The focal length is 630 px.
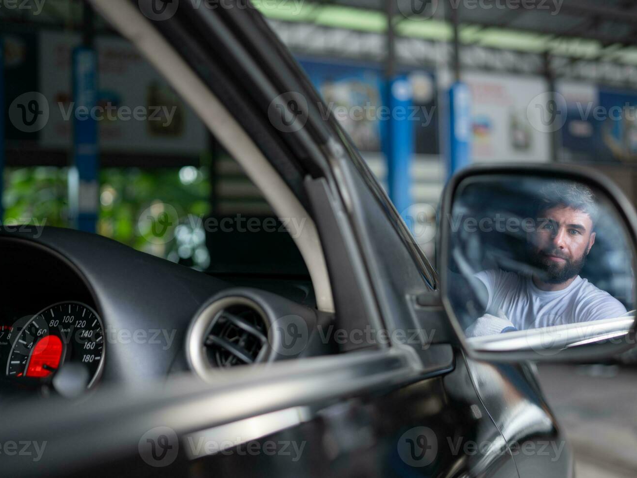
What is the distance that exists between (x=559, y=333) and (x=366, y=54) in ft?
60.2

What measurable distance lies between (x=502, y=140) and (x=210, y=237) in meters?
9.68

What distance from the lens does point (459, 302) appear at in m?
0.92

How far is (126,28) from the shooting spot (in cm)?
82

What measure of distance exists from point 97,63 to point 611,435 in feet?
21.4

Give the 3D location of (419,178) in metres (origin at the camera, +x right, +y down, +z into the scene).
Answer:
(1.93, -1.16, 11.92)

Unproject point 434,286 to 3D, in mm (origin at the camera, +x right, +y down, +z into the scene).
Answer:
(214, 87, 1148)

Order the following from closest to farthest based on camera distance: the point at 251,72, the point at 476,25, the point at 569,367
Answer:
the point at 251,72
the point at 569,367
the point at 476,25

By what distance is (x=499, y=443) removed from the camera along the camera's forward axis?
1095mm

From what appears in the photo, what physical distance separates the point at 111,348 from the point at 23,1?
221 cm

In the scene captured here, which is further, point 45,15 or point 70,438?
point 45,15

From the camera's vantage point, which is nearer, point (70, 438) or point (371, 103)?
point (70, 438)

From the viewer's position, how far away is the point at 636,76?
21.4 m

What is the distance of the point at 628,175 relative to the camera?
13.4 metres

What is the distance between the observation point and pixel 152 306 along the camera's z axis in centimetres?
91

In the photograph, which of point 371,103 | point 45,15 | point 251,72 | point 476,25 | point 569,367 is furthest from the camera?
point 476,25

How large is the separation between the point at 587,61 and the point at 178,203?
14.5 m

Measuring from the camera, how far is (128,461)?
1.87ft

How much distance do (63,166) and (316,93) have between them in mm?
7432

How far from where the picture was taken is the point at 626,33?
62.1 ft

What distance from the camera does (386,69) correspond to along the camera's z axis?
690 centimetres

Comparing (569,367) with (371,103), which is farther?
(371,103)

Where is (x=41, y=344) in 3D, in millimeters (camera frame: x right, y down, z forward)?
(-450, 171, 1015)
